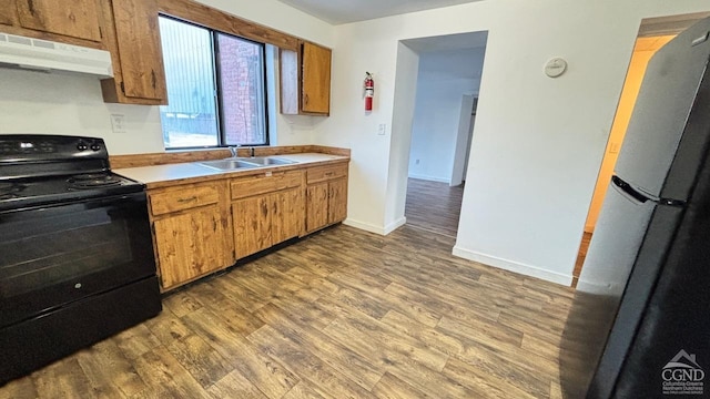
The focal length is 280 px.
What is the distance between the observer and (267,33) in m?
2.72

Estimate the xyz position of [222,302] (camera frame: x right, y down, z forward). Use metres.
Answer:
(-0.95, 0.74, 2.04)

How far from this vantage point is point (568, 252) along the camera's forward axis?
2412 mm

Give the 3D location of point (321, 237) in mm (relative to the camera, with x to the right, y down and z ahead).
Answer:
(-388, 439, 3246)

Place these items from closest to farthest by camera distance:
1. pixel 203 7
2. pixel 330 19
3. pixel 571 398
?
1. pixel 571 398
2. pixel 203 7
3. pixel 330 19

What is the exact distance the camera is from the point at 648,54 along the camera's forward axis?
2.94 m

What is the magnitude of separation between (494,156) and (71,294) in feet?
10.1

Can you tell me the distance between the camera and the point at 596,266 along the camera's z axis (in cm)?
131

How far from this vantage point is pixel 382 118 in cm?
313

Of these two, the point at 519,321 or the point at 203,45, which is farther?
the point at 203,45

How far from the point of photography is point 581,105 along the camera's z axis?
216 centimetres

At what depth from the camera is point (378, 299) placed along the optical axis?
2148mm

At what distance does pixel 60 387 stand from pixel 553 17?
12.4ft

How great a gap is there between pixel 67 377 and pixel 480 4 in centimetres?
370

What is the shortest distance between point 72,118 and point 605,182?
512cm

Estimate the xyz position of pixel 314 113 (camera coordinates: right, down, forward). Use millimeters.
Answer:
(-480, -1019, 3357)

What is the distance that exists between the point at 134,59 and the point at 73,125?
60cm

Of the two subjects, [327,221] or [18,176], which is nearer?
[18,176]

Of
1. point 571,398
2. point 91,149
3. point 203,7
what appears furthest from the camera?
point 203,7

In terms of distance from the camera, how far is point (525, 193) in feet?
8.19

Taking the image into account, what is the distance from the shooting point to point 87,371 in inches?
56.9

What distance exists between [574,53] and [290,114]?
8.88ft

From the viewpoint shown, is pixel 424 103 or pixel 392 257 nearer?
pixel 392 257
